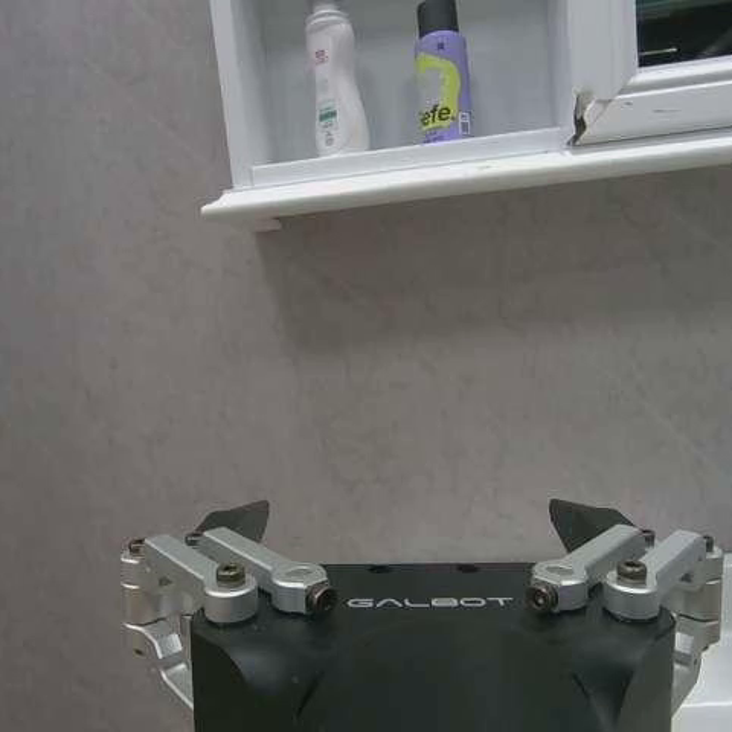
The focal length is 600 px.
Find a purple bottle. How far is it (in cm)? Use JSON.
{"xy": [443, 49], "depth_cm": 48.9}
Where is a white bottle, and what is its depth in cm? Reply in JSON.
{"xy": [340, 125], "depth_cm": 50.4}
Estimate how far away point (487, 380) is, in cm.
59.6
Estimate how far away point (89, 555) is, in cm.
68.5
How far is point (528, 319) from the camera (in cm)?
58.3
